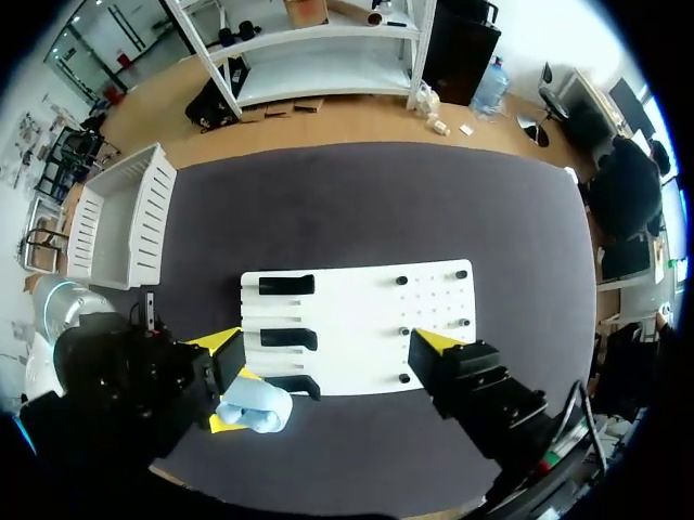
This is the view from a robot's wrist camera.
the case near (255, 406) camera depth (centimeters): 10
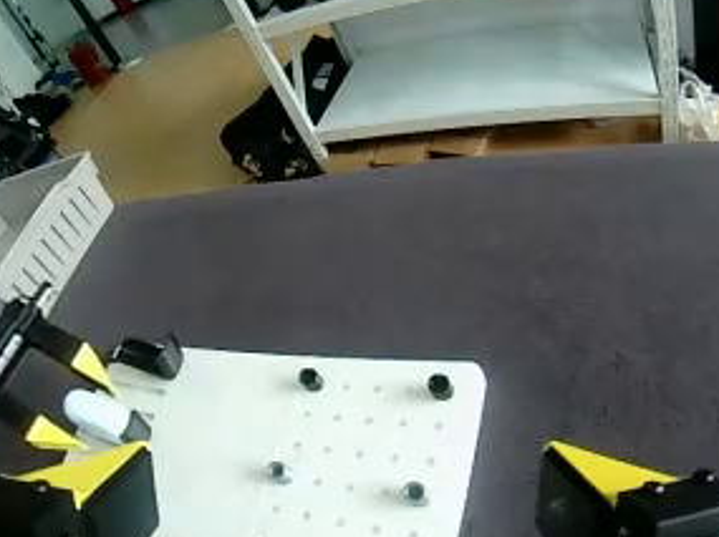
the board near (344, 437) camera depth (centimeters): 29
